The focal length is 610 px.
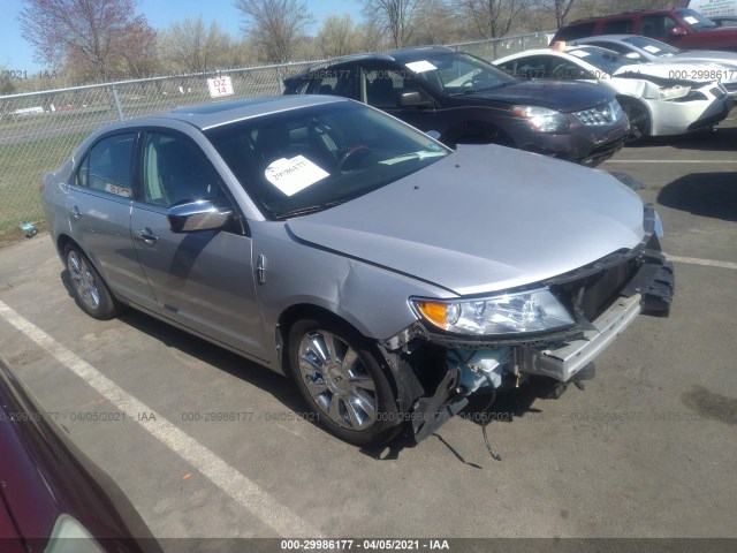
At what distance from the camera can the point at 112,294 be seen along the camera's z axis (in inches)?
197

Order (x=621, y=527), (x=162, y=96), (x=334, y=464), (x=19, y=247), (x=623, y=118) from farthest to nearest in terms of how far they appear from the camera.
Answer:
(x=162, y=96) > (x=19, y=247) > (x=623, y=118) > (x=334, y=464) > (x=621, y=527)

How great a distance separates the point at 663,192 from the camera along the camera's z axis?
6.59 m

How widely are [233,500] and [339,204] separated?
1593 millimetres

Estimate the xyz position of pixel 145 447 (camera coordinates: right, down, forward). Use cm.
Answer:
(-128, 98, 347)

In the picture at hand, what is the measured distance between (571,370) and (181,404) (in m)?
2.43

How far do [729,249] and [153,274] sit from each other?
4.45m

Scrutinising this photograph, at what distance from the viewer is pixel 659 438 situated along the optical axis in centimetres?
293

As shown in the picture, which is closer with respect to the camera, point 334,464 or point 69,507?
point 69,507

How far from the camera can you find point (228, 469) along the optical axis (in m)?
3.18

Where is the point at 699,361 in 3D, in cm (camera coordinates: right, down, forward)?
(190, 49, 348)

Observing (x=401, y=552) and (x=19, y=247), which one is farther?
(x=19, y=247)

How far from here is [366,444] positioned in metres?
3.07

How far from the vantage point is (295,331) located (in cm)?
314

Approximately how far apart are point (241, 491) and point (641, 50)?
10.8 meters

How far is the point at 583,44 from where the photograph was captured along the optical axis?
11.7m

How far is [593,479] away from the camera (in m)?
2.72

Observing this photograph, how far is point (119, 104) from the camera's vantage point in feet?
33.1

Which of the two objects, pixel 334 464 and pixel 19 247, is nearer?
pixel 334 464

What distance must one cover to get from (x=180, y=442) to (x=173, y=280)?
103cm

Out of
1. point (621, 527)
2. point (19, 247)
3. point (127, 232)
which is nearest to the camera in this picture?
point (621, 527)

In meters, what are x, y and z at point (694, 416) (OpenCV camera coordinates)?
(1.64, 0.70, 3.04)

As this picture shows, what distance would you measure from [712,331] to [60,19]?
19.2 metres
